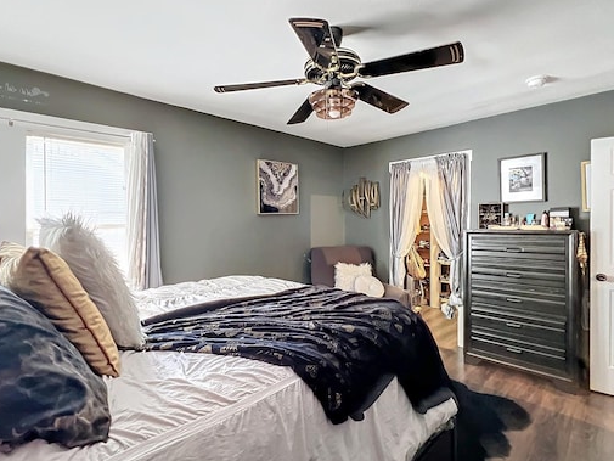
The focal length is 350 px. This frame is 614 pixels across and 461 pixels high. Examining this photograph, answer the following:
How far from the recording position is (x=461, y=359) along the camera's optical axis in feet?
11.9

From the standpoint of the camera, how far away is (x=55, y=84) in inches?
106

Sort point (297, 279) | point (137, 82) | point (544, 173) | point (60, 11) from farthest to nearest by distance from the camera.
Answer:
point (297, 279) → point (544, 173) → point (137, 82) → point (60, 11)

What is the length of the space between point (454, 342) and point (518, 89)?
272 centimetres

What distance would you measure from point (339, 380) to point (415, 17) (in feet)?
6.25

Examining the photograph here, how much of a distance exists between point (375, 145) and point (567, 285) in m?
2.77

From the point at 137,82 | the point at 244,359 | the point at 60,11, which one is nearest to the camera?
the point at 244,359

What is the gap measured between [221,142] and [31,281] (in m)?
2.97

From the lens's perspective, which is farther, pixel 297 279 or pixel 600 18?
pixel 297 279

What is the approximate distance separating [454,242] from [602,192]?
144 cm

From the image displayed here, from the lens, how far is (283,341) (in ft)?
4.72

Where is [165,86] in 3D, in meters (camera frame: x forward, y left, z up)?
(2.90, 1.18, 1.20)

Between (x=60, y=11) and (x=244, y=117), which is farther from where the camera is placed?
(x=244, y=117)

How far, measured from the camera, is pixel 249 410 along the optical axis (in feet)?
3.41

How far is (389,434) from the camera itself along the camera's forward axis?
1.52m

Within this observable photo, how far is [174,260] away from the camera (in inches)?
136

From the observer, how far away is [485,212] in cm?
381

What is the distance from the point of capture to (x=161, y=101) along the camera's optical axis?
329cm

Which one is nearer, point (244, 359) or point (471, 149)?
point (244, 359)

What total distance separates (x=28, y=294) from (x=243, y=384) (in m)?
0.70

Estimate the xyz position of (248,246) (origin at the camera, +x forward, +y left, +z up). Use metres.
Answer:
(4.08, 0.67, -0.17)

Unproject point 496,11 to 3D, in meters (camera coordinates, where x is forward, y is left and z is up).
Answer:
(1.89, -1.02, 1.18)

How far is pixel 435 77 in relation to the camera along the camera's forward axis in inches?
107
